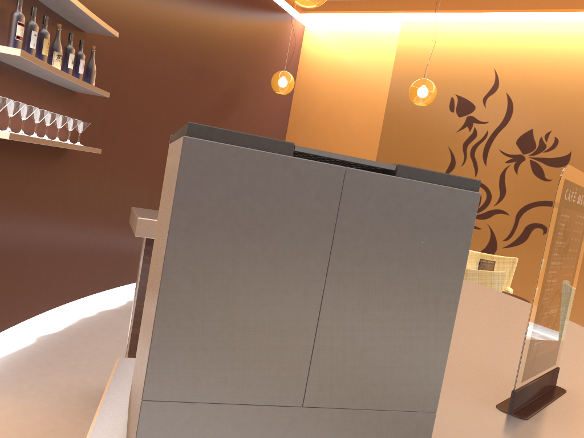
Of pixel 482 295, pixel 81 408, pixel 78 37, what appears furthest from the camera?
pixel 78 37

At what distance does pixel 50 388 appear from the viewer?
9.57ft

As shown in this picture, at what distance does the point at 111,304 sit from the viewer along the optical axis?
15.5 feet

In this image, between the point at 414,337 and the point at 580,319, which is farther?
the point at 580,319

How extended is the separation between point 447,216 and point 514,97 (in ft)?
21.7

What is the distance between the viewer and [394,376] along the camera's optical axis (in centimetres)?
46

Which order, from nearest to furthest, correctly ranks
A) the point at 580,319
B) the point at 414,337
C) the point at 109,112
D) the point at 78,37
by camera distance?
the point at 414,337 → the point at 78,37 → the point at 109,112 → the point at 580,319

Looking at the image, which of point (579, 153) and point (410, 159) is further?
point (410, 159)

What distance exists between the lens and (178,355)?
0.40m

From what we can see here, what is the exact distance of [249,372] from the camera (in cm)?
42

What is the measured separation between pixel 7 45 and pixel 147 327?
2.78 meters

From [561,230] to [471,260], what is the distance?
5.48 metres

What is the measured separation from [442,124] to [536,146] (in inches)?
46.4

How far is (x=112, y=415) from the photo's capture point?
1.97ft

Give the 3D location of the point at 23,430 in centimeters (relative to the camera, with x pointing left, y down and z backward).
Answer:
(131, 103, -246)

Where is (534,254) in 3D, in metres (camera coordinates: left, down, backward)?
(-2.96, 0.43, -6.17)

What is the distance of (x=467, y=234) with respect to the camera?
463 millimetres

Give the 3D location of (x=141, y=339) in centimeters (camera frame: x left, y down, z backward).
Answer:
(16, 13, -55)

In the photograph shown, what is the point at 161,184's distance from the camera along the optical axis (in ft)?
17.7

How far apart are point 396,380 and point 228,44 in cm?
617

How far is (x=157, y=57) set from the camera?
16.1 feet

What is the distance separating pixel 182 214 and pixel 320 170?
0.12 meters

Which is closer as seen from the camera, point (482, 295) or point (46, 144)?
point (482, 295)
